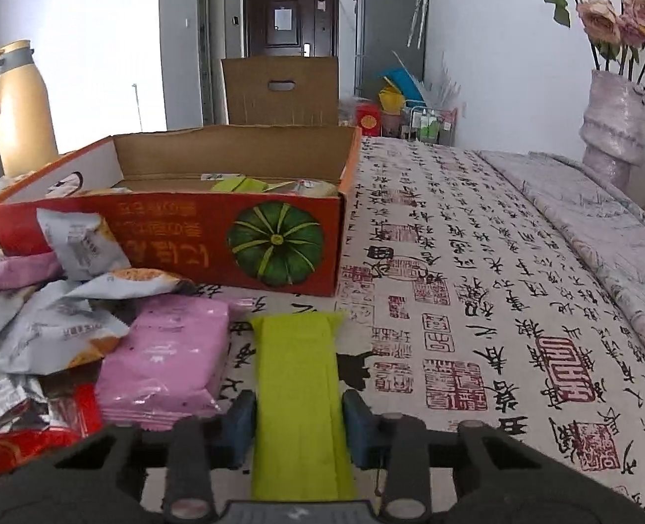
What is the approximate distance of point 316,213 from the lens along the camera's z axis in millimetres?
205

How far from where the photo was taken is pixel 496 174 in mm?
539

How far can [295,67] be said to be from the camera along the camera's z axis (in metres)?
1.136

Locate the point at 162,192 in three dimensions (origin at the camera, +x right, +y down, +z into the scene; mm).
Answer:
(-96, -45, 208)

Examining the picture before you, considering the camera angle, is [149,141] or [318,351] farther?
[149,141]

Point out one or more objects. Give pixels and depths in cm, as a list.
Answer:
- counter (471, 303): 23.9 cm
- green snack bar (298, 392): 12.9 cm
- red box (179, 243): 22.7 cm

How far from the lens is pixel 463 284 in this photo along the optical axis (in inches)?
10.20

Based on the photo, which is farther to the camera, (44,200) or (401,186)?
(401,186)

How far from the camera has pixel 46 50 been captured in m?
2.104

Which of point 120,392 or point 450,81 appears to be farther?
point 450,81

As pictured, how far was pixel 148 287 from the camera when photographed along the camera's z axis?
18.4 centimetres

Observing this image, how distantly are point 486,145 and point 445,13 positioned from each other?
1249 millimetres

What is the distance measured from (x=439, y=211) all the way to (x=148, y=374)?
0.322m

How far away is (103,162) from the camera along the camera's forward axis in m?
0.406

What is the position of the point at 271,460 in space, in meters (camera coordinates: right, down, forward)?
(-0.016, 0.062, 0.104)

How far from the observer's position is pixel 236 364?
0.185m

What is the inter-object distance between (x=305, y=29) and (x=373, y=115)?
308.9 cm

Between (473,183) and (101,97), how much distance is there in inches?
119.14
